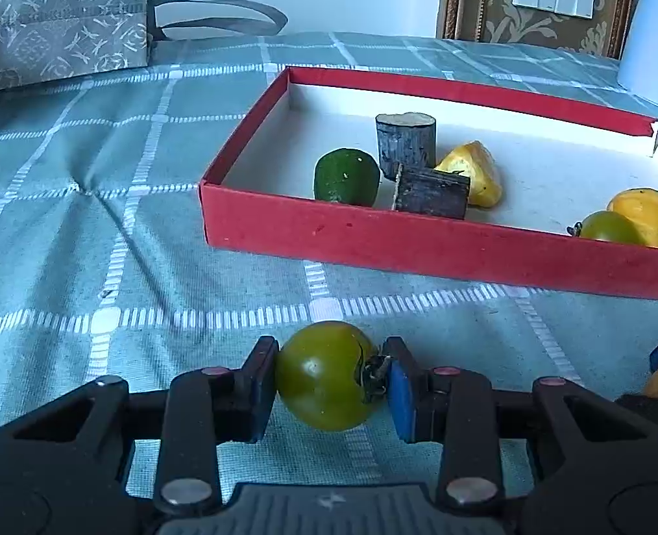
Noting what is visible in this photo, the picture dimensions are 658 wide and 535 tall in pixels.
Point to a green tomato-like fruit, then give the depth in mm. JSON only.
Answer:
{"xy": [326, 374], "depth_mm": 132}

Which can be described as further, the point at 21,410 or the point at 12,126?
the point at 12,126

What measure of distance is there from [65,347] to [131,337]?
0.03 metres

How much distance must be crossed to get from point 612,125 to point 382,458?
332 mm

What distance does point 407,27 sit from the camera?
0.71 meters

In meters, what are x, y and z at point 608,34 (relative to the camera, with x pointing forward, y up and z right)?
(0.728, 0.428, 0.529)

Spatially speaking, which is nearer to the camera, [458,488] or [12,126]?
[458,488]

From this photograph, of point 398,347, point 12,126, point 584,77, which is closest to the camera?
point 398,347

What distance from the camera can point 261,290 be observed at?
20.7cm

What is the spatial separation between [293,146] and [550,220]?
0.547 feet

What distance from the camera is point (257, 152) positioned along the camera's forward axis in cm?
27.9

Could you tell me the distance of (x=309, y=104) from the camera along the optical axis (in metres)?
0.35

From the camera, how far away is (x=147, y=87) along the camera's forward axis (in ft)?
1.29

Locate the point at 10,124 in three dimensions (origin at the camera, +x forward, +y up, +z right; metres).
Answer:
(0.336, 0.116, -0.272)

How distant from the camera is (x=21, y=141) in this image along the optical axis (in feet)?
1.01

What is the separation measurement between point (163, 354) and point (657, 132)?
396 millimetres

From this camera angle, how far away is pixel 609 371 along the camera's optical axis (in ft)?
0.58

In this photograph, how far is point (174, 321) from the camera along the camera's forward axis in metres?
0.19
